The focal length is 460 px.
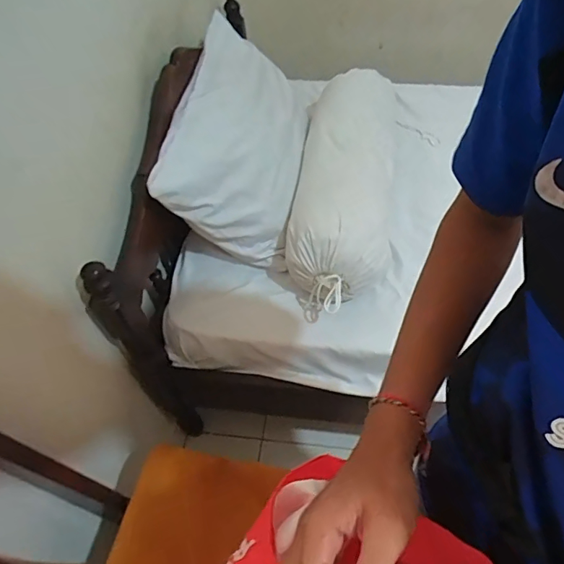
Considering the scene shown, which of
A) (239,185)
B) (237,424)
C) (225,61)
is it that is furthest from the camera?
(237,424)

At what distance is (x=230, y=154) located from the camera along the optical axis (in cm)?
94.5

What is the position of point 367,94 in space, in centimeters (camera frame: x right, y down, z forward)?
(22.1, -48.6, 116.6)

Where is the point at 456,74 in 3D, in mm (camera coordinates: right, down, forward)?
(576, -686, 1464)

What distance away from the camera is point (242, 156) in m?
0.96

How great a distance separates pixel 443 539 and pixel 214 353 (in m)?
0.68

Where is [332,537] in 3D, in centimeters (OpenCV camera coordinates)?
(3.3, 16.6, 30.7)

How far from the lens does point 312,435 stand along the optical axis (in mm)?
1314

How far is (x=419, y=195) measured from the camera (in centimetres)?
117.0

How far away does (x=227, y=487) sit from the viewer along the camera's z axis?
0.78m

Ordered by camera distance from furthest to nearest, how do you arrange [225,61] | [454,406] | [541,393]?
1. [225,61]
2. [454,406]
3. [541,393]

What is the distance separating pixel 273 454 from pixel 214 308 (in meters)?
0.54

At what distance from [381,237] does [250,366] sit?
39.1cm

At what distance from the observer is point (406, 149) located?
1.16m

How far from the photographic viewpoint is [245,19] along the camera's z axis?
1.42 meters

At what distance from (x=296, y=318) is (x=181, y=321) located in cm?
23.7

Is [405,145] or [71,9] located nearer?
[71,9]

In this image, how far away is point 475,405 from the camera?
353mm

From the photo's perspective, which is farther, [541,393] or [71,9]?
[71,9]

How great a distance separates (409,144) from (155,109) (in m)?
0.63

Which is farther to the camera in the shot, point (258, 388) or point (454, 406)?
point (258, 388)

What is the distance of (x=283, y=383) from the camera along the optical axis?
1013 mm

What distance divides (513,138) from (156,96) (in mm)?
813
